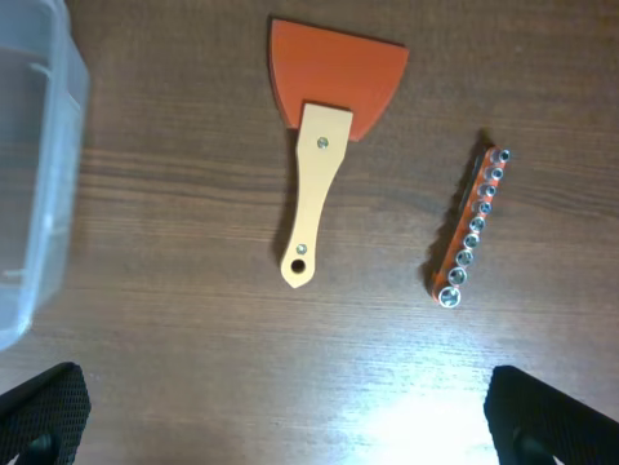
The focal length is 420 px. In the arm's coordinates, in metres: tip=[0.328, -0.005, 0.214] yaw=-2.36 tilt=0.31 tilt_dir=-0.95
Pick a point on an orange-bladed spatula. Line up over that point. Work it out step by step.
Orange-bladed spatula: at (335, 70)
Where the gripper would land: (269, 240)
Offset right in the picture ≈ 0.046 m
Offset up in the picture ≈ 0.122 m
Picture right, in the arm's axes = (cos(yaw), sin(yaw)) = (cos(-2.36), sin(-2.36)) = (-0.710, -0.704)
Picture up, in the arm's axes = (-sin(yaw), cos(yaw)) = (0.704, -0.710)
Move = offset right × picture right + offset up × picture up = 0.046 × (-0.710, -0.704) + 0.122 × (0.704, -0.710) = (0.053, -0.119) m
Goal = tip + move = (0.328, -0.005) + (0.053, -0.119) = (0.381, -0.124) m
Distance to move = √(0.053² + (-0.119)²) = 0.130 m
Lined up before moving (within 0.02 m)? 0.130 ≥ 0.02, so no
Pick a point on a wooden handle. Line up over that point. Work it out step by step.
Wooden handle: at (325, 122)
Where the gripper would land: (269, 240)
Offset right in the picture ≈ 0.038 m
Offset up in the picture ≈ 0.085 m
Picture right, in the arm's axes = (cos(yaw), sin(yaw)) = (cos(-2.36), sin(-2.36)) = (-0.710, -0.704)
Picture up, in the arm's axes = (-sin(yaw), cos(yaw)) = (0.704, -0.710)
Move = offset right × picture right + offset up × picture up = 0.038 × (-0.710, -0.704) + 0.085 × (0.704, -0.710) = (0.033, -0.087) m
Goal = tip + move = (0.328, -0.005) + (0.033, -0.087) = (0.361, -0.092) m
Distance to move = √(0.033² + (-0.087)²) = 0.093 m
Lined up before moving (within 0.02 m)? 0.093 ≥ 0.02, so no
